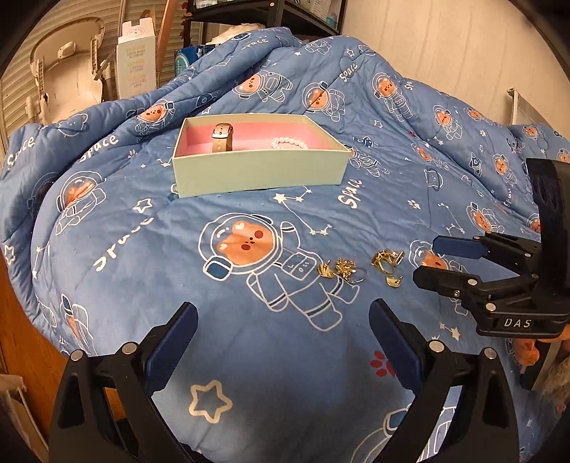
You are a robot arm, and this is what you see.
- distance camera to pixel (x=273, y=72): 33.9 centimetres
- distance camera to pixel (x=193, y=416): 8.5 centimetres
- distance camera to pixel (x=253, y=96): 35.6 centimetres
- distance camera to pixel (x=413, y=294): 16.7 centimetres
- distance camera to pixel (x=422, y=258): 20.4 centimetres
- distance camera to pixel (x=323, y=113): 40.2 centimetres
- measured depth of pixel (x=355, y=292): 16.0 centimetres
